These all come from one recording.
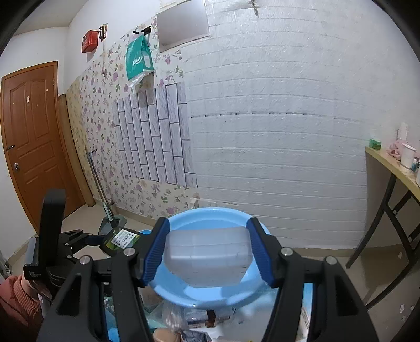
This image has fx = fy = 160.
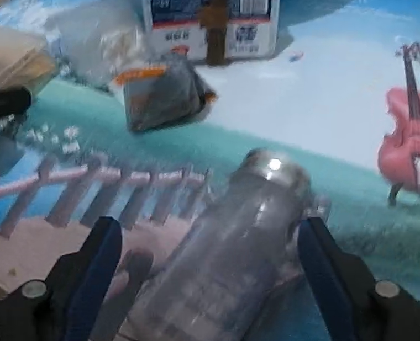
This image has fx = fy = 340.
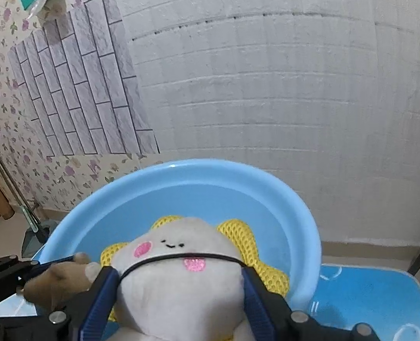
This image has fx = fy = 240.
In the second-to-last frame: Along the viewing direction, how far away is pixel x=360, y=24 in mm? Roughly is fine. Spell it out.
Two hundred twenty-two millimetres
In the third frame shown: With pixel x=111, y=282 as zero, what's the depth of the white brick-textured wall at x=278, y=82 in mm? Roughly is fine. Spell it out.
Five hundred one millimetres
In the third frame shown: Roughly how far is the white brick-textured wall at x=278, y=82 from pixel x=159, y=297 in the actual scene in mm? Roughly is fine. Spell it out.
Six hundred eighteen millimetres
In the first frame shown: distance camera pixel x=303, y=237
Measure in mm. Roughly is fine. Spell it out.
Seven hundred eighty-eight millimetres
